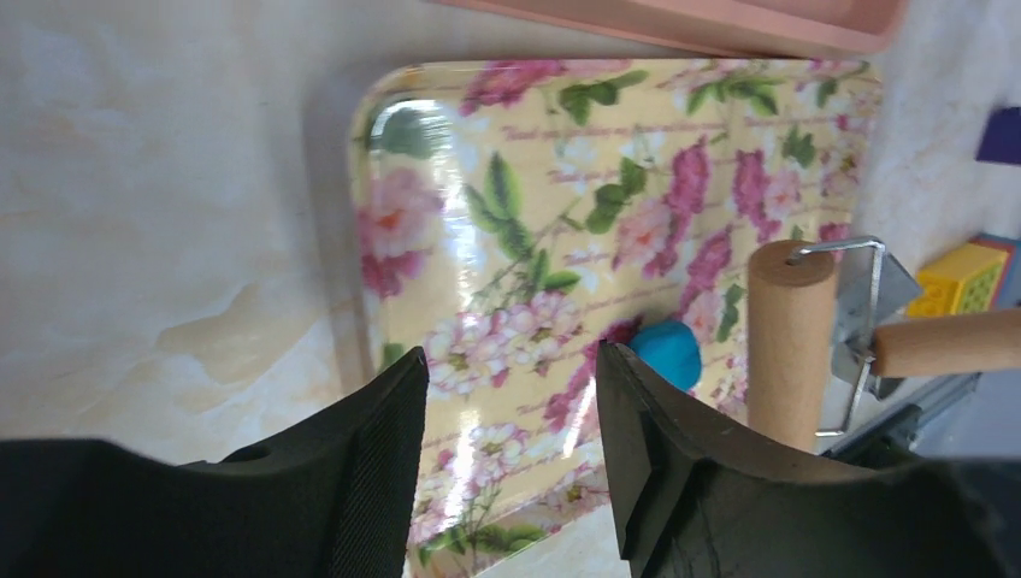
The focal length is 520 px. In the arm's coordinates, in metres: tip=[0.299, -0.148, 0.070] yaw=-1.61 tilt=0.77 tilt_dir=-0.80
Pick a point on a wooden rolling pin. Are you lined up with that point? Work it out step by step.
Wooden rolling pin: pixel (958, 343)
Going straight down, the gripper lands at: (439, 302)
Gap right in the image ≈ 0.165 m
Gap up in the image ≈ -0.017 m
Image right, in the arm's axes = (cos(yaw), sin(yaw)) = (cos(-1.61), sin(-1.61)) = (-0.039, -0.999)
Image up, in the arm's axes = (-sin(yaw), cos(yaw)) = (0.999, -0.039)
Move = gap right * image right + gap up * image up = 0.165 * (-0.039, -0.999) + (-0.017) * (0.999, -0.039) = (-0.023, -0.164) m
New position = tip + move = (0.299, -0.148) + (-0.023, -0.164) = (0.276, -0.312) m
Length of the move = sqrt((-0.023)^2 + (-0.164)^2) = 0.166 m
Lined up (within 0.02 m)? 0.166 >= 0.02, so no
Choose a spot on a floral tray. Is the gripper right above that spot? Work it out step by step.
Floral tray: pixel (576, 187)
Going straight down, the gripper lands at: (439, 302)
Gap right in the image ≈ 0.060 m
Gap up in the image ≈ 0.037 m
Image right, in the arm's axes = (cos(yaw), sin(yaw)) = (cos(-1.61), sin(-1.61)) = (-0.039, -0.999)
Image up, in the arm's axes = (-sin(yaw), cos(yaw)) = (0.999, -0.039)
Move = gap right * image right + gap up * image up = 0.060 * (-0.039, -0.999) + 0.037 * (0.999, -0.039) = (0.035, -0.061) m
New position = tip + move = (0.299, -0.148) + (0.035, -0.061) = (0.334, -0.209) m
Length of the move = sqrt(0.035^2 + (-0.061)^2) = 0.070 m
Lined up (within 0.02 m)? 0.070 >= 0.02, so no
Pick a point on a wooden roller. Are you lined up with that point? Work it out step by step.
Wooden roller: pixel (792, 289)
Going straight down, the gripper lands at: (439, 302)
Gap right in the image ≈ 0.104 m
Gap up in the image ≈ 0.006 m
Image right, in the arm's axes = (cos(yaw), sin(yaw)) = (cos(-1.61), sin(-1.61)) = (-0.039, -0.999)
Image up, in the arm's axes = (-sin(yaw), cos(yaw)) = (0.999, -0.039)
Move = gap right * image right + gap up * image up = 0.104 * (-0.039, -0.999) + 0.006 * (0.999, -0.039) = (0.002, -0.104) m
New position = tip + move = (0.299, -0.148) + (0.002, -0.104) = (0.301, -0.252) m
Length of the move = sqrt(0.002^2 + (-0.104)^2) = 0.104 m
Lined up (within 0.02 m)? 0.104 >= 0.02, so no
